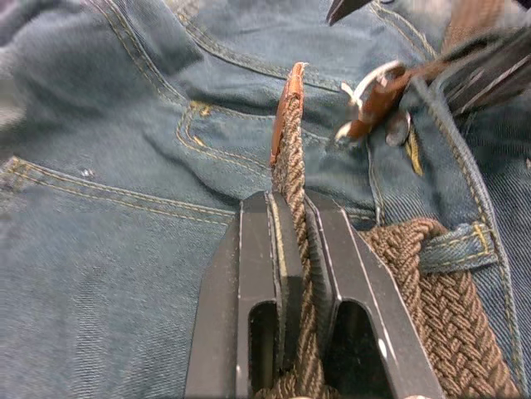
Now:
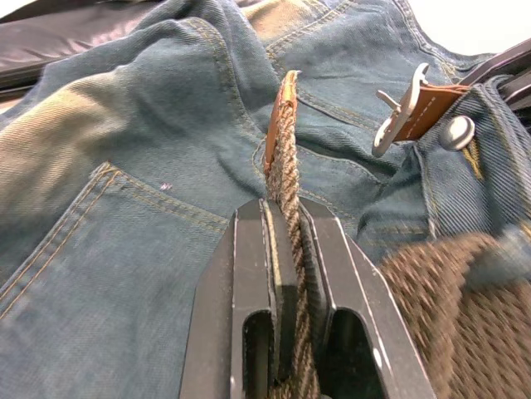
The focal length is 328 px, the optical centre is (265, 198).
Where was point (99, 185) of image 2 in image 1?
[9, 183]
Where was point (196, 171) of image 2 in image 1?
[116, 152]
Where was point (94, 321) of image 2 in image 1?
[21, 323]
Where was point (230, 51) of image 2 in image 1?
[126, 16]
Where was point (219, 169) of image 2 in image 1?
[145, 146]
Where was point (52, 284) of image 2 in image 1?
out of view
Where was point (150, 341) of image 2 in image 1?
[81, 332]
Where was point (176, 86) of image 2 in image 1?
[71, 63]
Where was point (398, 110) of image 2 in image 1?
moved
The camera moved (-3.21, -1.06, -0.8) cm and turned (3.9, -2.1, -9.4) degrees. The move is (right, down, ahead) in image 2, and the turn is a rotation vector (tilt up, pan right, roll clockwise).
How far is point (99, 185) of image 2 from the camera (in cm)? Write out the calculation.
Match in image 1: (9, 183)
Lens distortion: small
Without the rotation = (9, 183) rotated by (-3.9, 2.1, 9.4) degrees = (33, 166)
Shift in x = 33 - 99 = -66 px
Pixels from centre = 33 - 265 = -232 px
Depth = (focal length × move right - pixels from centre × move ahead) / shift = (328 × (-3.21) - (-232) × (-0.8)) / (-66) = (-1052.88 - 185.6) / (-66) = -1238.48 / (-66) = 18.8 cm
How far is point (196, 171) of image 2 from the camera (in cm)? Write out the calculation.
Match in image 1: (116, 152)
Lens distortion: small
Without the rotation = (116, 152) rotated by (-3.9, 2.1, 9.4) degrees = (139, 153)
Shift in x = 139 - 196 = -57 px
Pixels from centre = 139 - 265 = -126 px
Depth = (focal length × move right - pixels from centre × move ahead) / shift = (328 × (-3.21) - (-126) × (-0.8)) / (-57) = (-1052.88 - 100.8) / (-57) = -1153.68 / (-57) = 20.2 cm
